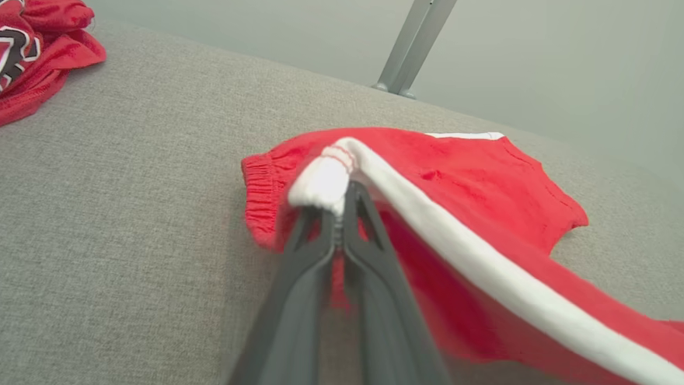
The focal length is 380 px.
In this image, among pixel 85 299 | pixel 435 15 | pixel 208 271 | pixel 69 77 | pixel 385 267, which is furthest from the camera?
pixel 435 15

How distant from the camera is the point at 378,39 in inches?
28.04

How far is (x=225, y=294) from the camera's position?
21.2 centimetres

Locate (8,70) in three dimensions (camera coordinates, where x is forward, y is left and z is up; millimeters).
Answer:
(223, 215, 78)

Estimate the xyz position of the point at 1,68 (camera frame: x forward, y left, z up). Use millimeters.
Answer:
(217, 214, 77)

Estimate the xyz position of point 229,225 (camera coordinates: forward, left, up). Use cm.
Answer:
(24.2, 7.2, -2.1)

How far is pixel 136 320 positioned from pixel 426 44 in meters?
0.703

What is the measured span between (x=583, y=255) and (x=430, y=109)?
23.2cm

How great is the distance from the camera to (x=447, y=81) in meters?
0.794

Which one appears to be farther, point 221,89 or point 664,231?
point 664,231

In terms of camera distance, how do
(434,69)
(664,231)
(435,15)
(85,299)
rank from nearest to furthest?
(85,299)
(664,231)
(435,15)
(434,69)

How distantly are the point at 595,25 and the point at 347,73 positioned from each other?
48.0 cm

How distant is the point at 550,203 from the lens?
0.358 m

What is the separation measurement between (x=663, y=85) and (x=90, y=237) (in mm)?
1070

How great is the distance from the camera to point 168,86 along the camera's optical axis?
319mm

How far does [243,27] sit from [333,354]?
0.627 m

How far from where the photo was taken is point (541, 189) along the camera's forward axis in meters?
0.369

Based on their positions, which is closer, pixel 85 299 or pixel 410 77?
pixel 85 299

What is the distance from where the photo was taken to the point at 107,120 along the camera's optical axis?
0.267m

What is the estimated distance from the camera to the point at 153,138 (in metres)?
0.268

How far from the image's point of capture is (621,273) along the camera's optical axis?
1.179 feet

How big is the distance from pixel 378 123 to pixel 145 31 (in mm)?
267

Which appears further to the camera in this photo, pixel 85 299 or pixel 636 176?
pixel 636 176
